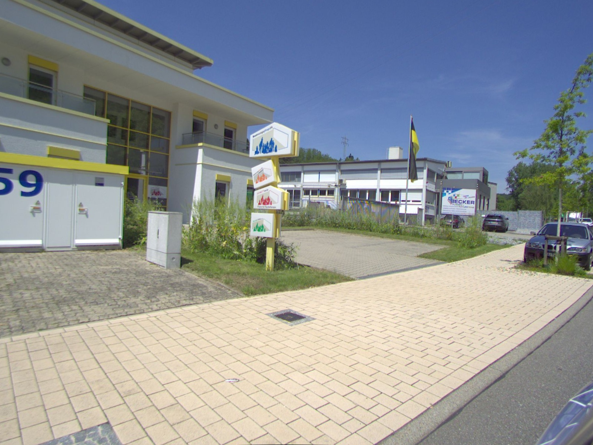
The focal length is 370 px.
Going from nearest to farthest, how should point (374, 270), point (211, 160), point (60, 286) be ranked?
point (60, 286) → point (374, 270) → point (211, 160)

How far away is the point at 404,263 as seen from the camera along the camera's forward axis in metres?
10.6

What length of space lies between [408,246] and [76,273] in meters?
12.7

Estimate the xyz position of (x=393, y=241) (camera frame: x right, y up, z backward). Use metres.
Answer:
(4.49, -0.85, -17.23)

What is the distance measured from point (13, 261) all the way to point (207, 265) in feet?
12.2

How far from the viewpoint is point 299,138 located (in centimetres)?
774

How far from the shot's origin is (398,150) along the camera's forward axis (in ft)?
182

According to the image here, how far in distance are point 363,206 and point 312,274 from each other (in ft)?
61.3

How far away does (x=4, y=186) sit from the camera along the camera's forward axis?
7.76 metres

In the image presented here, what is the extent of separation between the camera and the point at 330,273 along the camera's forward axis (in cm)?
807

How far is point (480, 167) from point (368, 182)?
41.6 ft

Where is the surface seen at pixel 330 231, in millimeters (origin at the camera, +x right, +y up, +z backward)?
(1835, -501, -20363)

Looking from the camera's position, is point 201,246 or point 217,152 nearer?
point 201,246

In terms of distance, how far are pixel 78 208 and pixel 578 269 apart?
13.2m

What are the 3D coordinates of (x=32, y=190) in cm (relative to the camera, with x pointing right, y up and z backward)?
(-595, 69, -810)

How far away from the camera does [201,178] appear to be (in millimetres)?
18787

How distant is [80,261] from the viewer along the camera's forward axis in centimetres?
752

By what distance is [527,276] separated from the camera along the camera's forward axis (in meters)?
9.43

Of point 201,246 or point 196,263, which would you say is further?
point 201,246

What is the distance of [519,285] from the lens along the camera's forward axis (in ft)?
27.0

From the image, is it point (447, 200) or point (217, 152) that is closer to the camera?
point (217, 152)

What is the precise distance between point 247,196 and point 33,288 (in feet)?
14.5

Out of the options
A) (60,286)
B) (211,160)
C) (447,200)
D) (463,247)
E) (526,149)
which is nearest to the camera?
(60,286)
